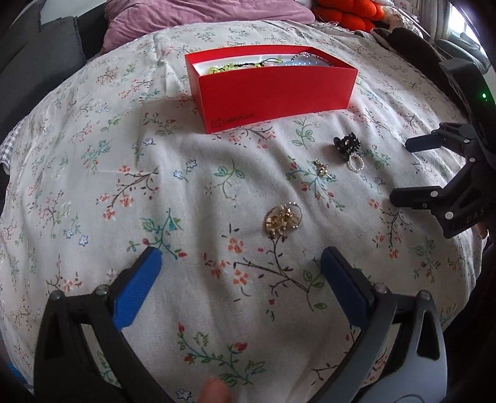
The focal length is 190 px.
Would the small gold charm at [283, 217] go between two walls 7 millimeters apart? no
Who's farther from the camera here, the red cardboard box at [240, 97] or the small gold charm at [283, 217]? the red cardboard box
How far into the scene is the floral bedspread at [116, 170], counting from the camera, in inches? 5.5 inches
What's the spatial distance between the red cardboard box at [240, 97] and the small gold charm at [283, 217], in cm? 10.2 centimeters
